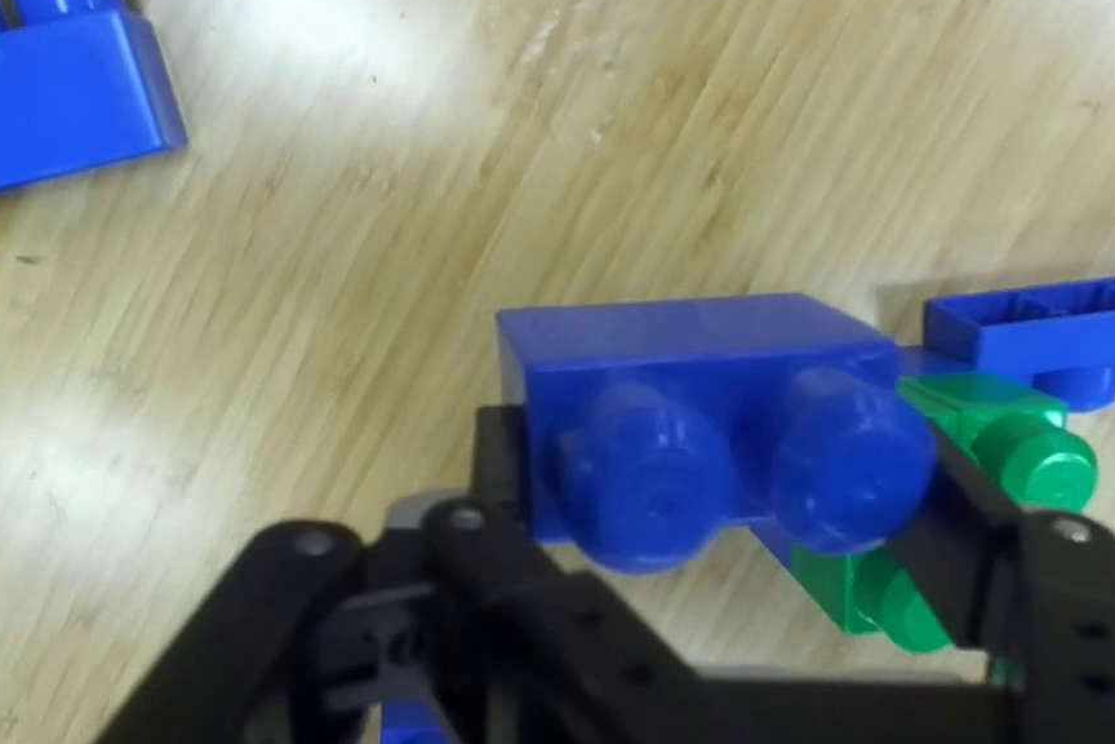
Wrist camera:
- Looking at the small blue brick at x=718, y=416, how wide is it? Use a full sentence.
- The small blue brick at x=718, y=416 has a width of 58 mm.
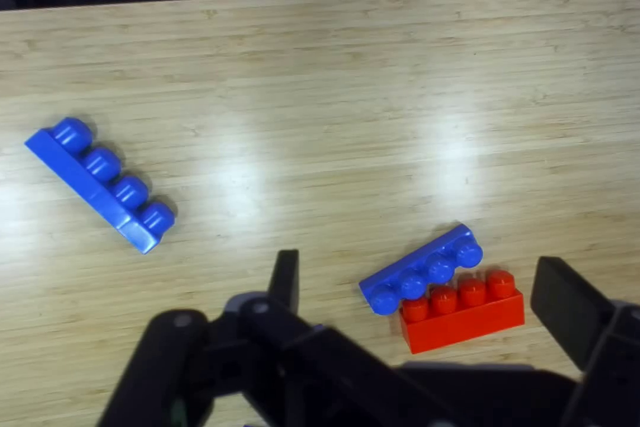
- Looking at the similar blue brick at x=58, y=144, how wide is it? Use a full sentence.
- The similar blue brick at x=58, y=144 has a width of 41 mm.
